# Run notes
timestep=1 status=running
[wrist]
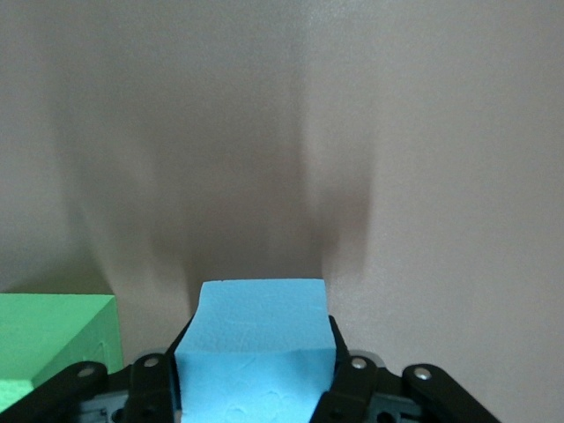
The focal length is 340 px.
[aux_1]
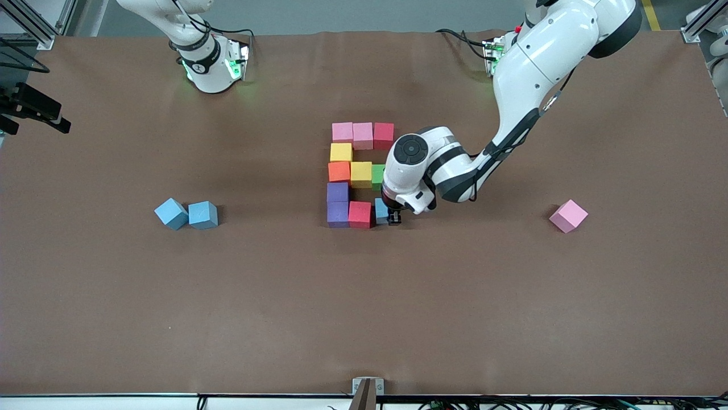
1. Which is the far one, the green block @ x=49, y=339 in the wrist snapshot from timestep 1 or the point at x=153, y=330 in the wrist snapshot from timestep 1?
I'd go with the point at x=153, y=330 in the wrist snapshot from timestep 1.
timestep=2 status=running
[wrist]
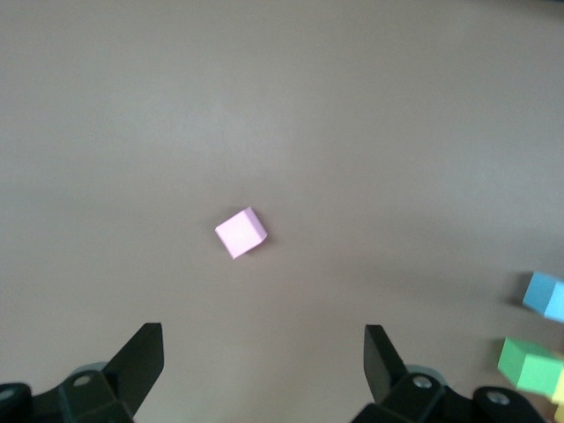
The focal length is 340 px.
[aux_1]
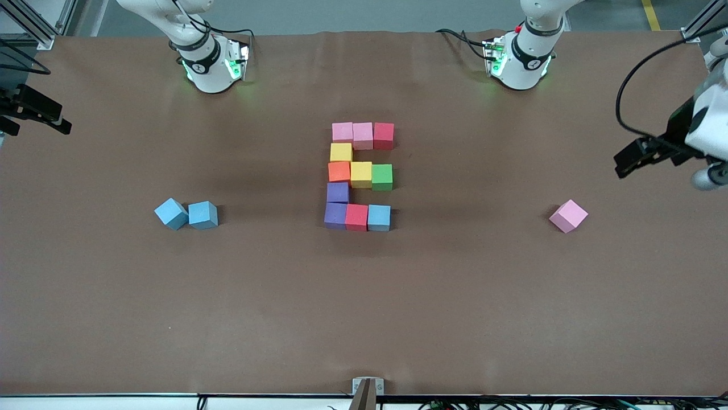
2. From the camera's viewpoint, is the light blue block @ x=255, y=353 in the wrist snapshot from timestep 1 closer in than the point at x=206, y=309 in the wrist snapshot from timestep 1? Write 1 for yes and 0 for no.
1
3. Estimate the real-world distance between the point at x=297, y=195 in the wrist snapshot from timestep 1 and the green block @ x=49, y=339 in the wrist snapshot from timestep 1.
It comes to 0.117 meters.
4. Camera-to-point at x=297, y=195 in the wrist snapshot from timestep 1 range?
0.160 meters, roughly.
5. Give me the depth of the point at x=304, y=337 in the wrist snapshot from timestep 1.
Roughly 0.121 meters.
